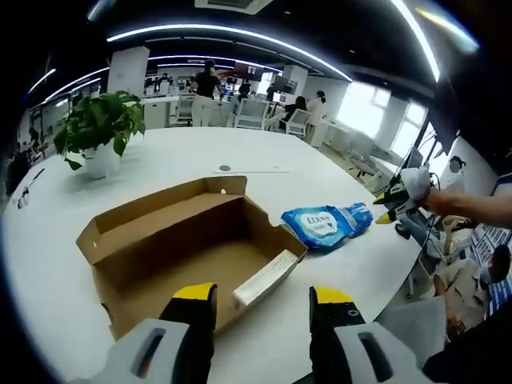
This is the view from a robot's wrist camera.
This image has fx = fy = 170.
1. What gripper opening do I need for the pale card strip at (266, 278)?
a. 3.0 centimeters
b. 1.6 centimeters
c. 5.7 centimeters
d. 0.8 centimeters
a.
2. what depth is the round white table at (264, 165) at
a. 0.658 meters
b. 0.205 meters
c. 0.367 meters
a.
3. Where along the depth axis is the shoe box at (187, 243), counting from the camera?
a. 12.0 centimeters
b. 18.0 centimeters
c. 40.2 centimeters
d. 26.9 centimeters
d.
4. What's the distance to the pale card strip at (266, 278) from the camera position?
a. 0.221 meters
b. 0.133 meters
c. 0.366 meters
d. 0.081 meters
a.
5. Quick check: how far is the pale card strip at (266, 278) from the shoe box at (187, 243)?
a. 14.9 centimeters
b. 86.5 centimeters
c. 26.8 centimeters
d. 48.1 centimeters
a.
